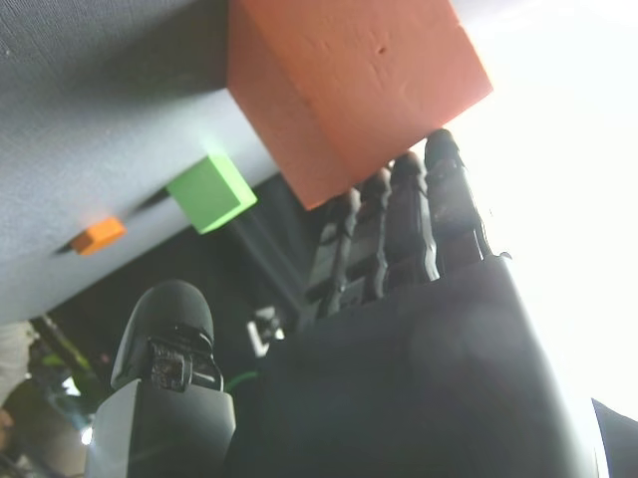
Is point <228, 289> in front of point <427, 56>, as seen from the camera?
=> no
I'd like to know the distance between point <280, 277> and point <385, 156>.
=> 71 cm
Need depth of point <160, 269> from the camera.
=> 74 cm
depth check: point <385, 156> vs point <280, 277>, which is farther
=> point <280, 277>
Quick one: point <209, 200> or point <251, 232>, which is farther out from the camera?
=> point <251, 232>
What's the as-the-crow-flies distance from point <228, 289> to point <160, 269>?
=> 15 cm
